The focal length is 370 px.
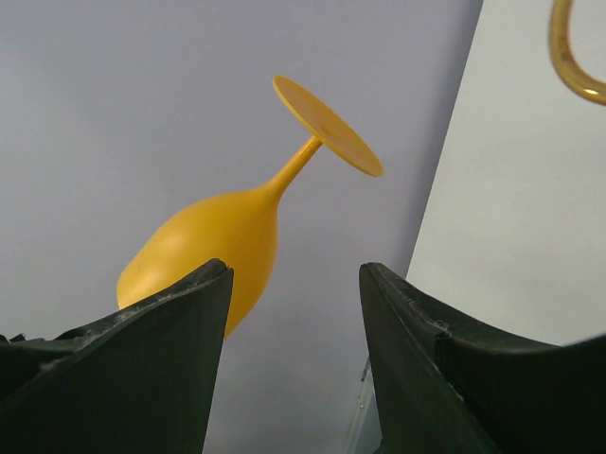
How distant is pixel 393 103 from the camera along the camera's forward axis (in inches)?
24.66

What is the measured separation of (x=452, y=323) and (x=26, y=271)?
58.3 centimetres

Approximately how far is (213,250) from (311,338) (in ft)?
1.624

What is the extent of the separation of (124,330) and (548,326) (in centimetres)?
46.1

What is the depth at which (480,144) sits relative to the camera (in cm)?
55.7

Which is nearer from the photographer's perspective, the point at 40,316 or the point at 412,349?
the point at 412,349

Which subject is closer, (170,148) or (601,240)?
(601,240)

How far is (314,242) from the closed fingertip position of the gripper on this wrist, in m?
0.477

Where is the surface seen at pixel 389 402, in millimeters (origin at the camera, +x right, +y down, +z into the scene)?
(25, 51, 105)

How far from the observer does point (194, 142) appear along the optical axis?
53.6 centimetres

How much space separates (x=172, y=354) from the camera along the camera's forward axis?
0.274 ft

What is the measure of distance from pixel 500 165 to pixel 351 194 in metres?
0.227

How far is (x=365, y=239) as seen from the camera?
0.656 metres

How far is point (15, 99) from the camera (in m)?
0.462

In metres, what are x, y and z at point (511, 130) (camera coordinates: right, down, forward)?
(0.291, -0.130, 0.508)

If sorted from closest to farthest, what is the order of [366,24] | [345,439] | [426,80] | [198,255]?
[198,255] < [366,24] < [426,80] < [345,439]

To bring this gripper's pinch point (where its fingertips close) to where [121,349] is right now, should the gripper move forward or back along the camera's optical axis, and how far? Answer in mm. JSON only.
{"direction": "back", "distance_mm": 85}

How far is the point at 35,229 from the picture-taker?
0.494 metres

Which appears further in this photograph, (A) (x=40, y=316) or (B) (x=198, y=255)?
(A) (x=40, y=316)

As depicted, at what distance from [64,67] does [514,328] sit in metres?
0.649

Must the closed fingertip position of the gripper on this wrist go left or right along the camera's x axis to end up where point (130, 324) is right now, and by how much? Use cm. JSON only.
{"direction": "left", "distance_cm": 3.6}

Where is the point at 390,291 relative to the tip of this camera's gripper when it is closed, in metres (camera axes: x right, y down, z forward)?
(0.029, 0.001, -0.040)

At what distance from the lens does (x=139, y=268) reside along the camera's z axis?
219 millimetres

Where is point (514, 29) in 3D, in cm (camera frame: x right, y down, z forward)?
(31.4, -28.5, 53.9)

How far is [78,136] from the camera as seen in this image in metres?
0.489

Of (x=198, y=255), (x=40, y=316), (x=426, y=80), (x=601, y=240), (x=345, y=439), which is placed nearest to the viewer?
(x=198, y=255)

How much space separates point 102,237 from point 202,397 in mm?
486
